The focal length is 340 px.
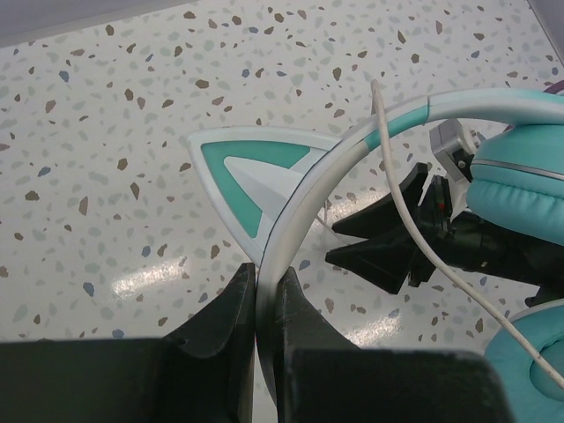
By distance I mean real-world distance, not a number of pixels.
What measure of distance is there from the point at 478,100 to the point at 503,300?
50.2 cm

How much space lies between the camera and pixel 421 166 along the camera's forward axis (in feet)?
1.09

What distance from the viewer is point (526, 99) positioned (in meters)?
0.11

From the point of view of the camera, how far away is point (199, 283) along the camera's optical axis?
0.48 m

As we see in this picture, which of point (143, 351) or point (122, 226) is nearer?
point (143, 351)

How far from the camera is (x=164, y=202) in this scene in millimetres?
497

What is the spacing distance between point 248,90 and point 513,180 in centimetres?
48.3

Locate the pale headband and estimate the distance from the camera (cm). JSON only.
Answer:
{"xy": [300, 203], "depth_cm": 11.7}

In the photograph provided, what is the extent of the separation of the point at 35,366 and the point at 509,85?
0.72 m

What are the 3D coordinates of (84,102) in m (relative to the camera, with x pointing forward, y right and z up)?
(0.517, -0.309, 0.170)

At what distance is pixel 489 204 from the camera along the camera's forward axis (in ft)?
0.42

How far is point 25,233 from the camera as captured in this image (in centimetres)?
47.3

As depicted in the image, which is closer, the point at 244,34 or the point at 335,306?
the point at 335,306

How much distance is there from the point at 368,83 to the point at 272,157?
19.89 inches

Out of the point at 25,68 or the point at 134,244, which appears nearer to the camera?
the point at 134,244

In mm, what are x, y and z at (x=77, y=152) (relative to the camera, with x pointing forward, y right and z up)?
(501, -309, 92)

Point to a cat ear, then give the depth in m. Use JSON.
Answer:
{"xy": [251, 176], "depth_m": 0.119}

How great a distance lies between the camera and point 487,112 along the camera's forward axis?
0.11 meters

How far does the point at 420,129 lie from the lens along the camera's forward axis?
55.3 cm
